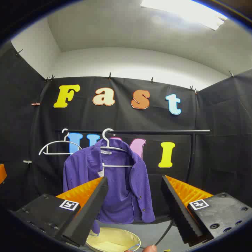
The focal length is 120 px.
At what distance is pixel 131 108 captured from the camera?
43.64 inches

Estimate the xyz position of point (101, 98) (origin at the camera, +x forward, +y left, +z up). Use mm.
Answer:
(1098, 246, 316)

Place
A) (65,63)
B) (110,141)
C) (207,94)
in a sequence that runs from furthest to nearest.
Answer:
(65,63), (207,94), (110,141)

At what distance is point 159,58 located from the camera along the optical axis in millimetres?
1597

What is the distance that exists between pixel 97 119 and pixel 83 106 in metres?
0.217

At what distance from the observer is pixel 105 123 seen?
1047 millimetres

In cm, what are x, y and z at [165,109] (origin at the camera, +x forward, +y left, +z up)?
(114.5, -42.0, 19.6)

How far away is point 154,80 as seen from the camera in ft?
4.216

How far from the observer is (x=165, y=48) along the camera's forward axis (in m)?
1.515

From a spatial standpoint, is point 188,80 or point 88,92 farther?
point 188,80

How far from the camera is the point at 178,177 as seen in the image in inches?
39.13

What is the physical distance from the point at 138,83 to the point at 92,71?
0.775 m

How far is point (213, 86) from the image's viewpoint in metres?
0.963

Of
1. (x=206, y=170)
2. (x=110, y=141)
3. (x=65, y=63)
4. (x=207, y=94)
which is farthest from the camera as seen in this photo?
(x=65, y=63)

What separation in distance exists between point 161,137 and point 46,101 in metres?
1.350

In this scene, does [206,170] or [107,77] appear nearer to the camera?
[206,170]

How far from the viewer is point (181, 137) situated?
3.574ft

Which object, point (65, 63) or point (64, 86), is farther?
point (65, 63)

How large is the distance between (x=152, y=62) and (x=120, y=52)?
61.8 cm

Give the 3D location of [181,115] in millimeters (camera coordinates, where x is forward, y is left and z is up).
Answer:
(1160, -630, 141)

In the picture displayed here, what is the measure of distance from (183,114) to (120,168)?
1.031 m

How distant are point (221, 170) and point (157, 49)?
7.632ft

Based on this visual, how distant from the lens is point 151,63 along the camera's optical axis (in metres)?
1.558
